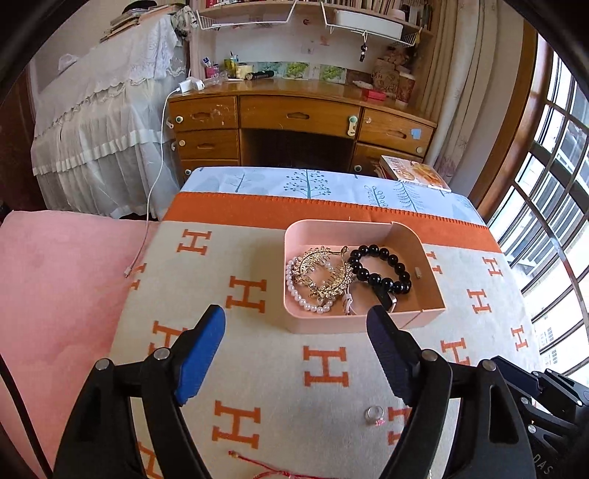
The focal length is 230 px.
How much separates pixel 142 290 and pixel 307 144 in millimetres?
1125

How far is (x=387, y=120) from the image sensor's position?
29.43 inches

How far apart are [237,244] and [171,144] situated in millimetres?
998

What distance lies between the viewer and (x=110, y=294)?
0.359 m

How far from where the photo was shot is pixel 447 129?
0.697 m

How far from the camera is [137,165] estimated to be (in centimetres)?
88.4

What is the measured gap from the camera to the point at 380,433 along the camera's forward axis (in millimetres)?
159

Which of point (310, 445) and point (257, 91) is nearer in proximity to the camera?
point (310, 445)

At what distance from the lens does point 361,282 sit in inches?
10.74

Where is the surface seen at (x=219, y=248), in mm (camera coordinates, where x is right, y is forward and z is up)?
(-100, 299, 3)

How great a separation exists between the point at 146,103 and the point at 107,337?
1.001 m

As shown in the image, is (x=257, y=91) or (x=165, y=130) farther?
(x=165, y=130)

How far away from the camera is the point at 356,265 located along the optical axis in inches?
10.33

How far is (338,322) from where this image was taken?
20.7 centimetres

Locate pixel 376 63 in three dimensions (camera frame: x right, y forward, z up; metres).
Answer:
(0.464, 0.885, 1.043)

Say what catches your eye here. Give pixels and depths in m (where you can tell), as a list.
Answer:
- cream blanket (280,372): 0.203 m
- red cord bracelet (282,473)
- black bead bracelet (383,269)
- pink stone (374,415): 0.172 m
- white charging cable (147,206)
- gold hair comb (324,273): 0.278 m

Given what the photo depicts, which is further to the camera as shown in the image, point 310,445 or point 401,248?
point 401,248

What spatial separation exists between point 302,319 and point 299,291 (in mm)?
64
